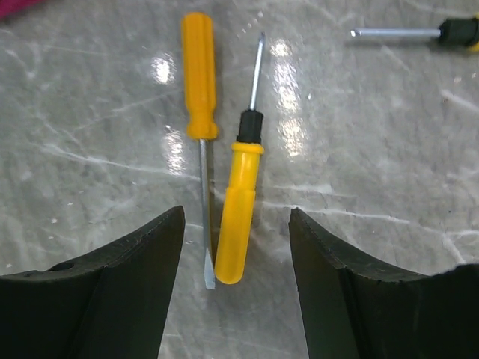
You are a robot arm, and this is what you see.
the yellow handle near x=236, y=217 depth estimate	16.3 cm.
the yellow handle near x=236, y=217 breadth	1.6 cm.
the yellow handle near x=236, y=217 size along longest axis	8.0 cm.
